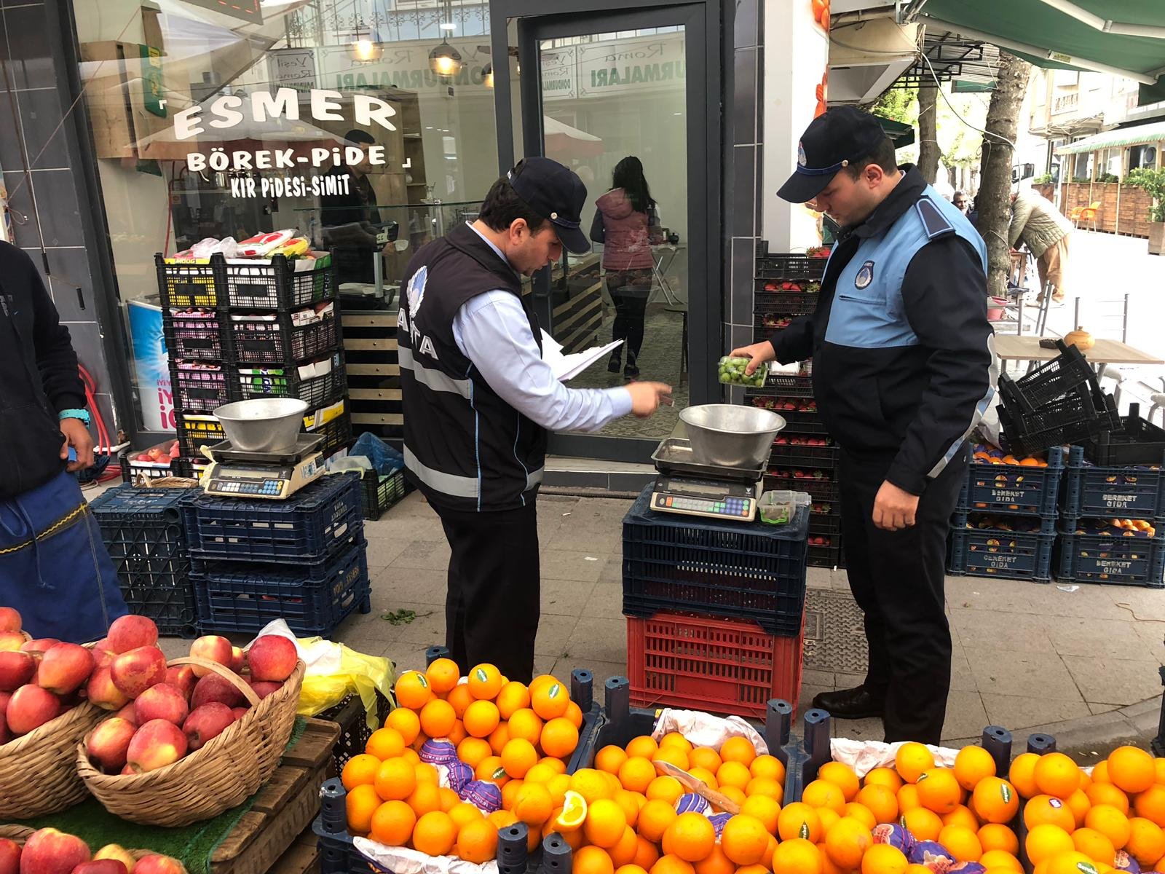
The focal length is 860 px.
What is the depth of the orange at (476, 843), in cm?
191.5
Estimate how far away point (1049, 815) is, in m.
1.91
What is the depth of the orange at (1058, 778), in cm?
198.2
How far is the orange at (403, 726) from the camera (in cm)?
230.5
